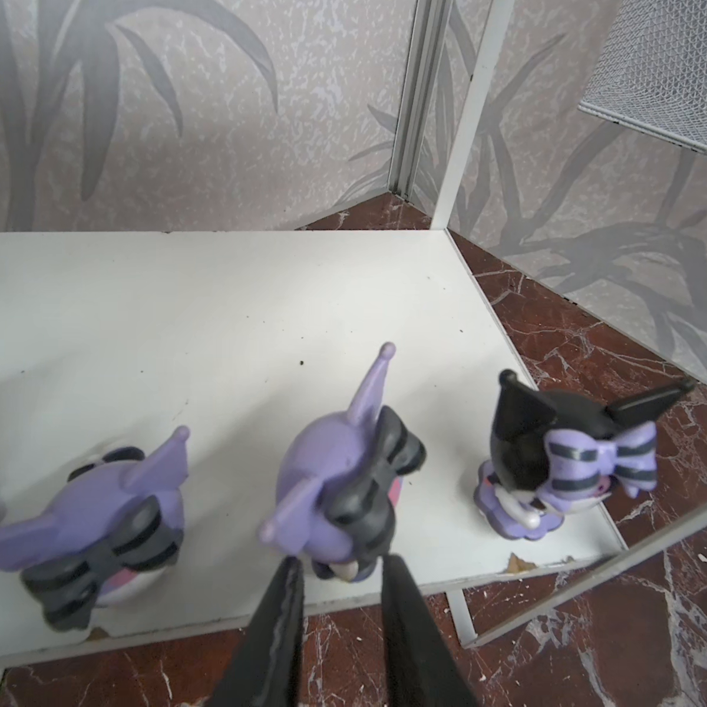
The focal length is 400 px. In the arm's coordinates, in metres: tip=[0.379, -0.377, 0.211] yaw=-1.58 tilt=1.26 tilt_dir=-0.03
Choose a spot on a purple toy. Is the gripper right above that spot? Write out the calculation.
Purple toy: at (342, 484)
Going straight down, the gripper lands at: (339, 581)
Gap right in the image ≈ -0.001 m
Gap up in the image ≈ 0.013 m
Image right, in the arm's axes = (cos(yaw), sin(yaw)) = (cos(-1.58), sin(-1.58)) = (-0.009, -1.000)
Image up, in the arm's axes = (-sin(yaw), cos(yaw)) = (1.000, -0.009)
Move = gap right × image right + gap up × image up = -0.001 × (-0.009, -1.000) + 0.013 × (1.000, -0.009) = (0.013, 0.001) m
Target = tip + move = (0.379, -0.377) + (0.013, 0.001) = (0.392, -0.376) m
Length of the move = √(0.013² + 0.001²) = 0.013 m
Lined up (within 0.02 m)? 0.013 < 0.02, so yes
